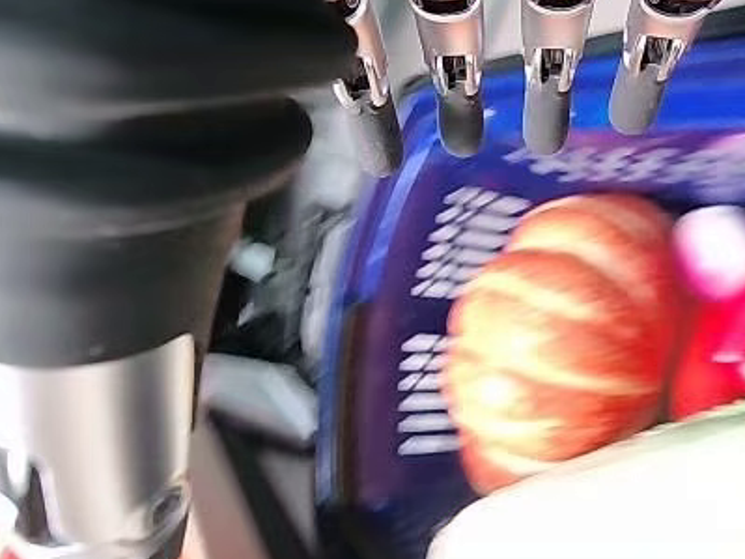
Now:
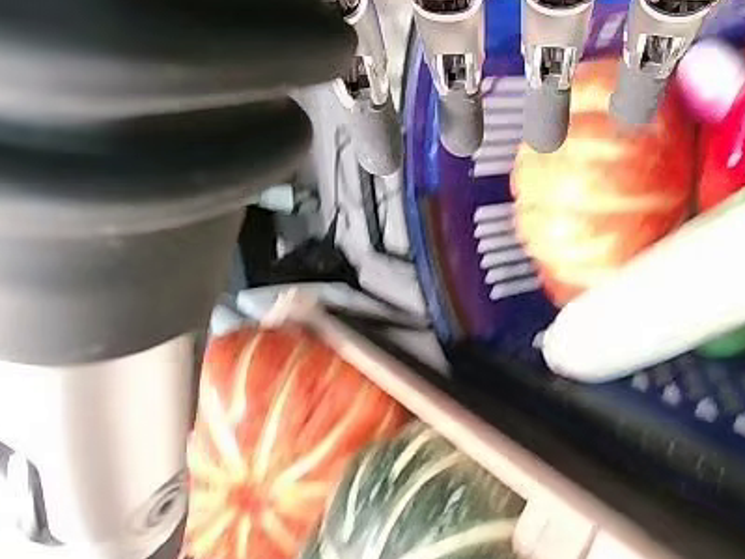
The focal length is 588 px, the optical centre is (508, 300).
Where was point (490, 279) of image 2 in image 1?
[406, 427]
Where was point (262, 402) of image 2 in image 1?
hidden
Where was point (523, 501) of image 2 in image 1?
out of view
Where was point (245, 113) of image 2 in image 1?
on the gripper
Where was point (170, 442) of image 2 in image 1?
on the gripper
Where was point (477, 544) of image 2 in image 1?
out of view
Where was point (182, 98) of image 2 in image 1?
on the gripper
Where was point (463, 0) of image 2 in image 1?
on the gripper
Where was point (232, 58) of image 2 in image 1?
on the gripper
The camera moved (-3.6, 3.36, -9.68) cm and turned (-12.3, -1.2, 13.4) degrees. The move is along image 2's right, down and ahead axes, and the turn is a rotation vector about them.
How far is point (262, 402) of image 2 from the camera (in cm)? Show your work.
In image 1: hidden, so can't triangulate
Estimated depth ≈ 47.2 cm
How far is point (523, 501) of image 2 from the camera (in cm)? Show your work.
In image 1: out of view, so can't triangulate
Estimated depth ≈ 37.1 cm
